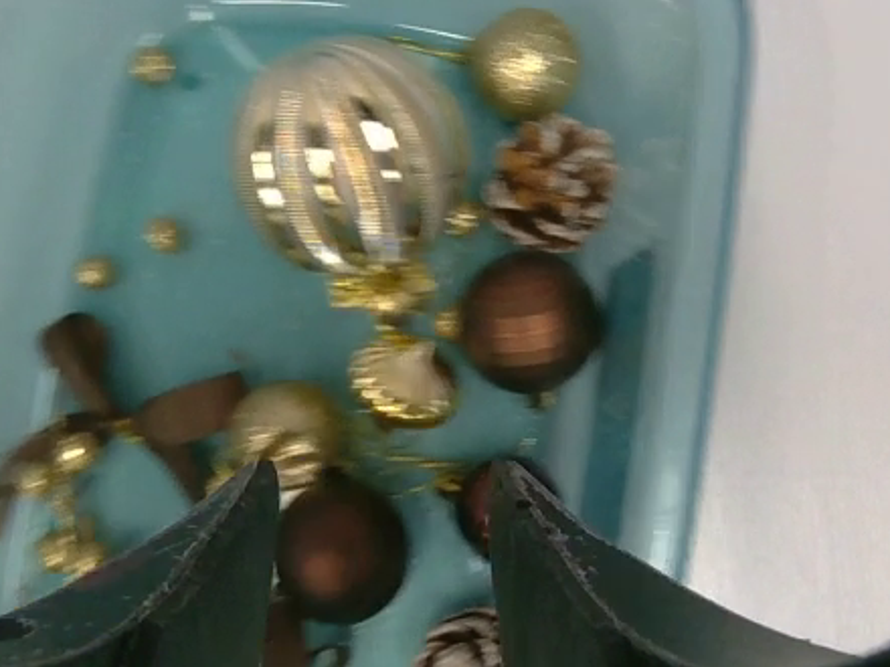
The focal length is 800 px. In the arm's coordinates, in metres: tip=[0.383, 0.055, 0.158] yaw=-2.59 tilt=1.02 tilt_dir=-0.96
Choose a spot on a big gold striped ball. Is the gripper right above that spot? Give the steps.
Big gold striped ball: at (346, 152)
Spot straight below the gripper: (424, 481)
Gap right in the picture ≈ -0.019 m
Gap up in the picture ≈ 0.100 m
Picture right, in the arm's axes = (cos(yaw), sin(yaw)) = (cos(-2.59), sin(-2.59)) = (-0.852, -0.524)
Picture up, in the arm's axes = (-sin(yaw), cos(yaw)) = (0.524, -0.852)
Move = gap right × picture right + gap up × picture up = -0.019 × (-0.852, -0.524) + 0.100 × (0.524, -0.852) = (0.069, -0.075) m
Target = tip + move = (0.383, 0.055) + (0.069, -0.075) = (0.452, -0.020) m
Length of the move = √(0.069² + (-0.075)²) = 0.102 m
Lined up (within 0.02 m)? 0.102 ≥ 0.02, so no
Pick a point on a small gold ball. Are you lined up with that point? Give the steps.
Small gold ball: at (522, 61)
Spot straight below the gripper: (424, 481)
Gap right in the picture ≈ 0.037 m
Gap up in the picture ≈ 0.144 m
Picture right, in the arm's axes = (cos(yaw), sin(yaw)) = (cos(-2.59), sin(-2.59)) = (-0.852, -0.524)
Picture up, in the arm's axes = (-sin(yaw), cos(yaw)) = (0.524, -0.852)
Move = gap right × picture right + gap up × picture up = 0.037 × (-0.852, -0.524) + 0.144 × (0.524, -0.852) = (0.044, -0.142) m
Target = tip + move = (0.383, 0.055) + (0.044, -0.142) = (0.427, -0.087) m
Length of the move = √(0.044² + (-0.142)²) = 0.149 m
Lined up (within 0.02 m)? 0.149 ≥ 0.02, so no
